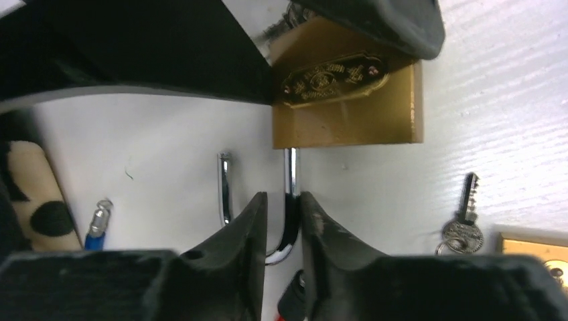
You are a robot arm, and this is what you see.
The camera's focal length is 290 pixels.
1. How far away does the point at (433, 144) sit from the point where this was shot?
12 cm
2. how far away is the point at (530, 83) from the camera in this shot
10 cm
3. how far away is the point at (352, 58) from the camera in this shot
10 cm
4. Pick the nearer of the point at (432, 27) and the point at (487, 65).
The point at (432, 27)
5. Need depth of the point at (301, 104) from the camera.
12 cm
6. I'd like the distance from the camera to the point at (1, 96).
7 cm
7. If I drew a straight line from the point at (1, 96) to the point at (352, 58), how long would it be?
10 cm
